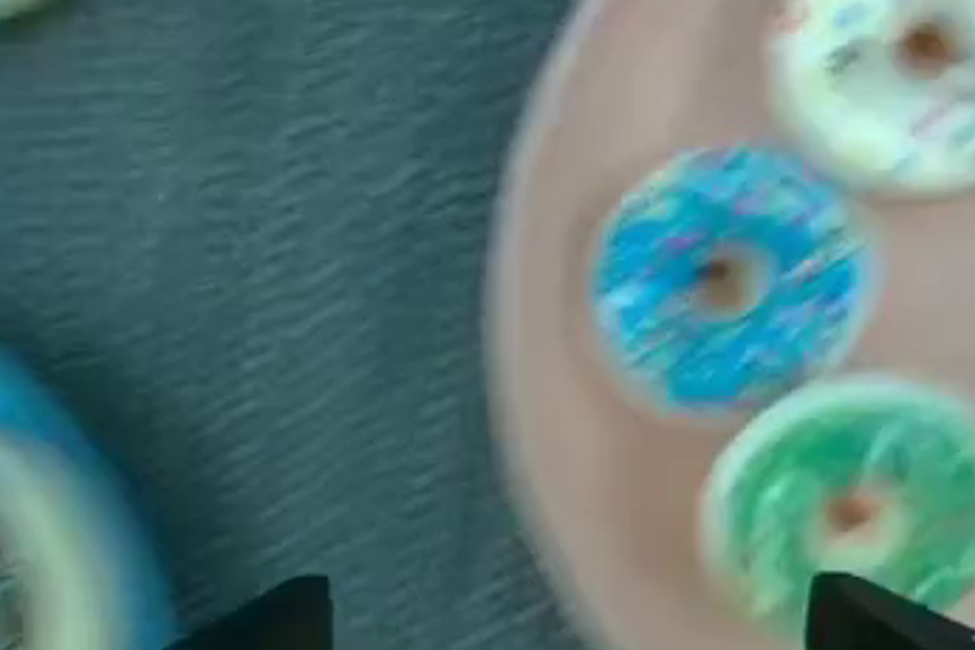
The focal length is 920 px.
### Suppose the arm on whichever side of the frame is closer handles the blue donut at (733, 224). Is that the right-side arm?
Yes.

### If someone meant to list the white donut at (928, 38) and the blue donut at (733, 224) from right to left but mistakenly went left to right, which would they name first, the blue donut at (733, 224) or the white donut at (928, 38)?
The blue donut.

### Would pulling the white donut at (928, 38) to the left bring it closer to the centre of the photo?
Yes.

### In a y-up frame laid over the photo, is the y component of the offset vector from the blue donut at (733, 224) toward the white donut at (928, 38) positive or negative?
Positive.

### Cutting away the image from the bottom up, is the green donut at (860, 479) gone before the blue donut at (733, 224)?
Yes.

